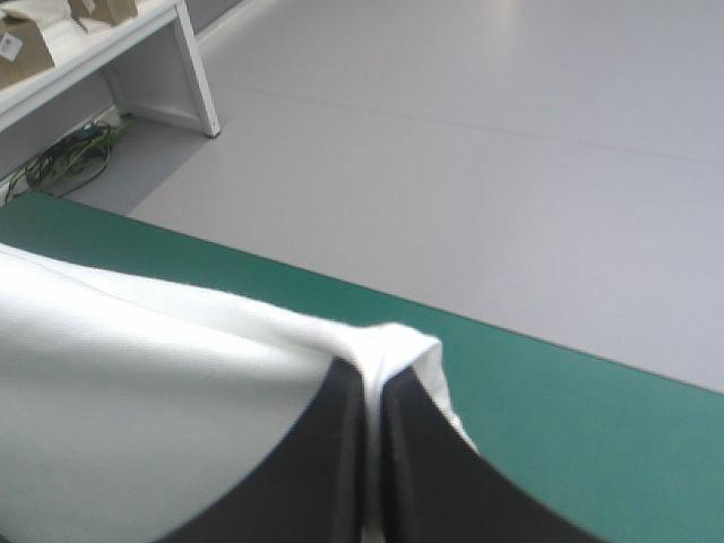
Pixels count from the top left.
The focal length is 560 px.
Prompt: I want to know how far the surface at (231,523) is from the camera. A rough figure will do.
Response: 0.06 metres

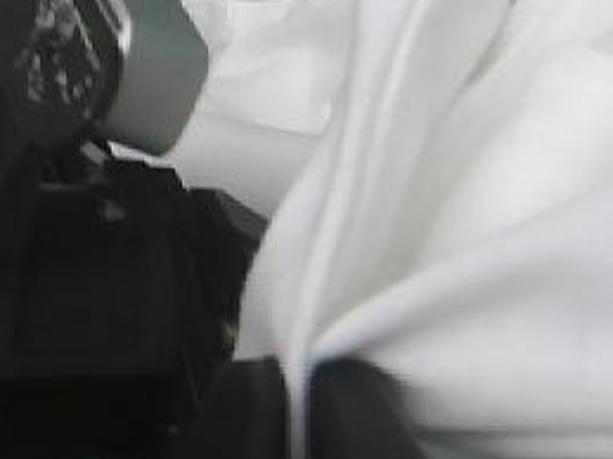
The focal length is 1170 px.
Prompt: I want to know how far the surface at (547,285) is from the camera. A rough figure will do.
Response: 0.13 metres

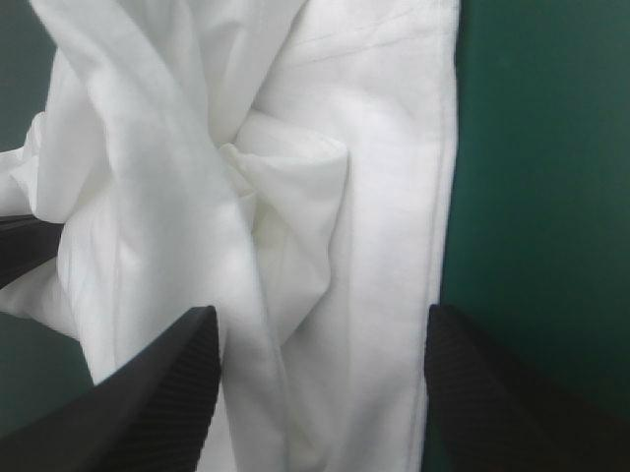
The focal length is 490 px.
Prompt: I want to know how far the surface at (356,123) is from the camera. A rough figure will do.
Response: 0.14 metres

